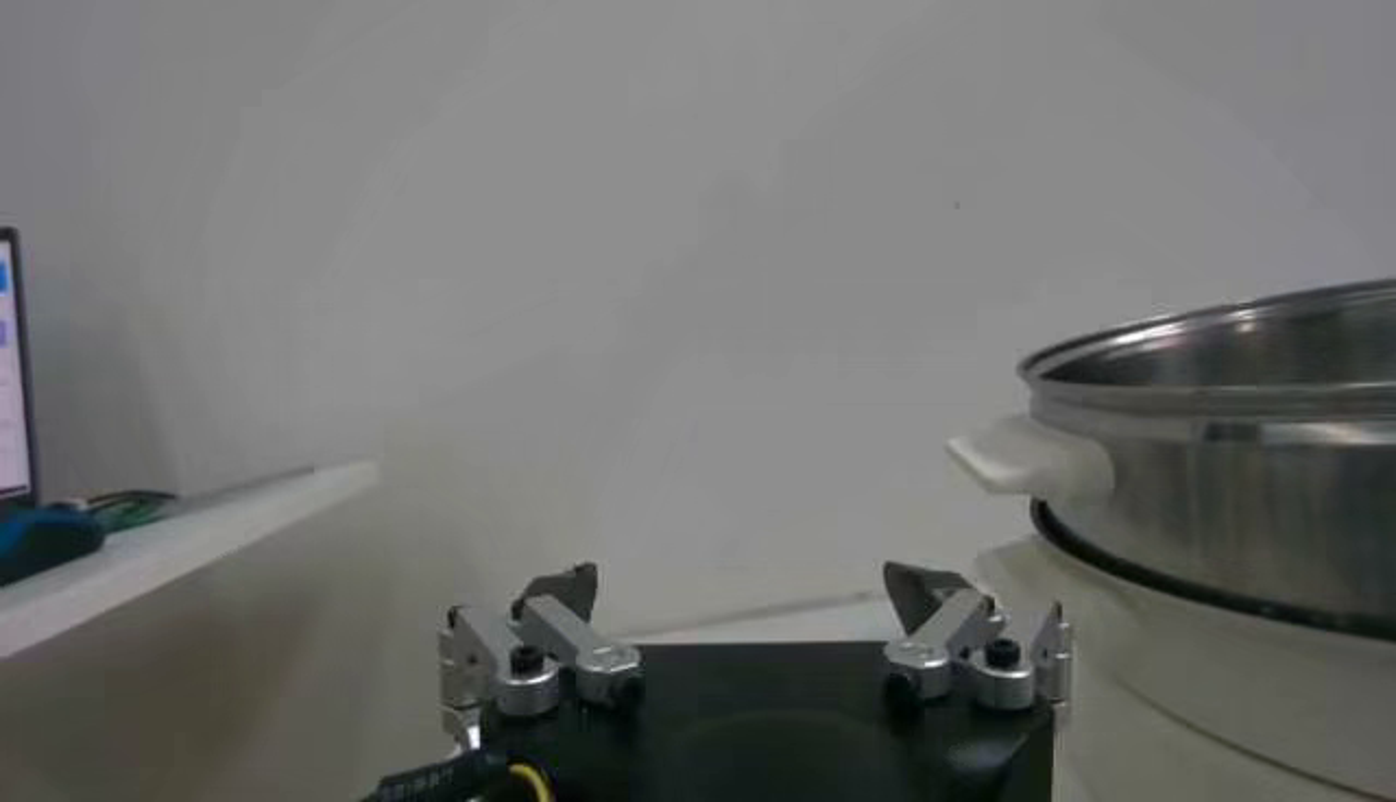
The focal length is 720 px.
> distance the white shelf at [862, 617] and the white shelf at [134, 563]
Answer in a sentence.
The straight-line distance between the white shelf at [862, 617] and the white shelf at [134, 563] is 49 centimetres.
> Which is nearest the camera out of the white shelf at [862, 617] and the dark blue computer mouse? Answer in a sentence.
In the depth comparison of the white shelf at [862, 617] and the dark blue computer mouse, the closer one is the dark blue computer mouse.
